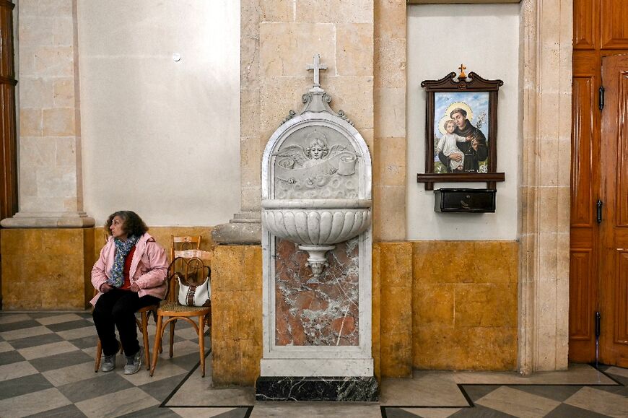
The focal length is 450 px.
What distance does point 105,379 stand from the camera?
3010mm

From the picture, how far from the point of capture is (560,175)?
300cm

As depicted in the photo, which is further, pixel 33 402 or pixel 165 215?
pixel 165 215

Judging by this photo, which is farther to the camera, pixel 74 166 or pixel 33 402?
pixel 74 166

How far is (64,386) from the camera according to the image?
9.48 feet

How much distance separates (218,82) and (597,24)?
3677 mm

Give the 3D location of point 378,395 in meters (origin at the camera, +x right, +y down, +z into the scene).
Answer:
(0.38, 1.09, 2.65)

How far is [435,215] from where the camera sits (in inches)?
122

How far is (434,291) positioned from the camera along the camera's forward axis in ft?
10.0

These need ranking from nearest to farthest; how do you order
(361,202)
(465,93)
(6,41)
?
(361,202)
(465,93)
(6,41)

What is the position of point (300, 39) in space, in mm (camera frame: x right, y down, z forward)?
(-79, -1007, 2688)

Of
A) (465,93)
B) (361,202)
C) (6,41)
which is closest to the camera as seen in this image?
(361,202)

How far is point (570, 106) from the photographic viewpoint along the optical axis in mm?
2992

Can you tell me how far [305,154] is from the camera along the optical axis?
105 inches

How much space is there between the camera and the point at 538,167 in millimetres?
2984

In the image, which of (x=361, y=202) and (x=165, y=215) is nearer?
(x=361, y=202)

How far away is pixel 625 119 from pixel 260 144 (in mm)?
2529

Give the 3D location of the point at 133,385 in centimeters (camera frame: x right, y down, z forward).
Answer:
(-116, 113, 292)

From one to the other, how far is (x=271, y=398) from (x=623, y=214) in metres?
2.68

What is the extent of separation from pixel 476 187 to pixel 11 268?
15.9 feet

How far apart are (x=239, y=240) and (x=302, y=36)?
4.22 ft

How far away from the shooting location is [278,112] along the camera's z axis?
8.88 feet

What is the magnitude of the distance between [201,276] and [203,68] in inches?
92.9
